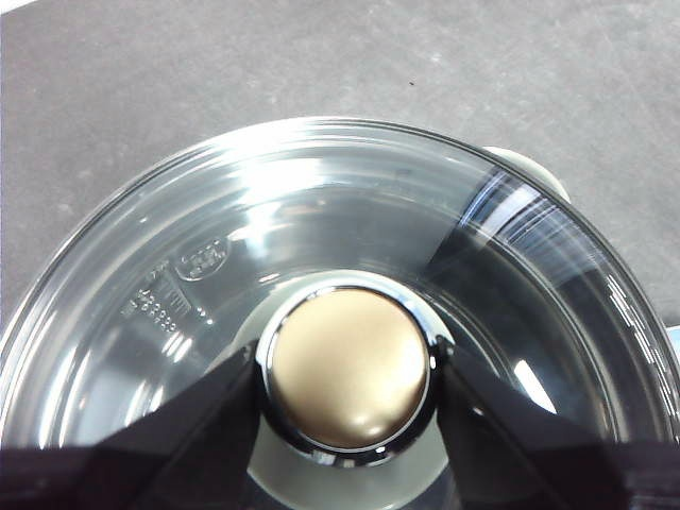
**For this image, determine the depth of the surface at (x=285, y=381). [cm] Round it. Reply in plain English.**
Relative to the camera, the surface at (x=285, y=381) sits at a depth of 11 cm.

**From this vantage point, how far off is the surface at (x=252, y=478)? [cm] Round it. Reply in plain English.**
The camera sees the surface at (x=252, y=478) at a depth of 13 cm.

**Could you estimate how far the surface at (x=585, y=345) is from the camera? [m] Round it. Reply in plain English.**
The z-distance from the camera to the surface at (x=585, y=345) is 0.17 m.

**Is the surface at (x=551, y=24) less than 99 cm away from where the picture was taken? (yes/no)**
Yes.

